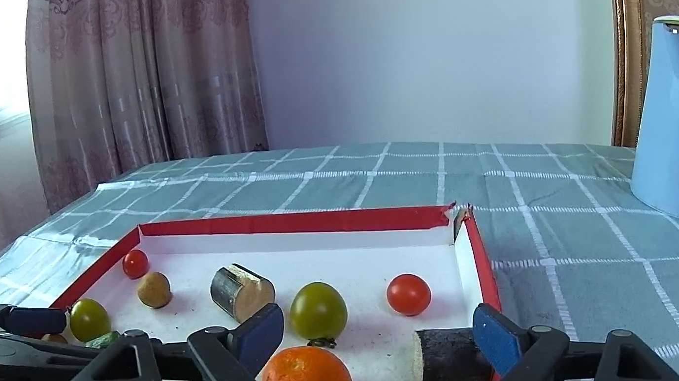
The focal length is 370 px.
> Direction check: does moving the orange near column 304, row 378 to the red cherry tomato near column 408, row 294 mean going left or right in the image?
right
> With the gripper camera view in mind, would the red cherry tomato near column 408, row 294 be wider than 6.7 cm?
no
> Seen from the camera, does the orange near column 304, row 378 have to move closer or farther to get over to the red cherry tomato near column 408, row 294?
farther
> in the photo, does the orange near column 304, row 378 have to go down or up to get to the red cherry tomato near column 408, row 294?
up
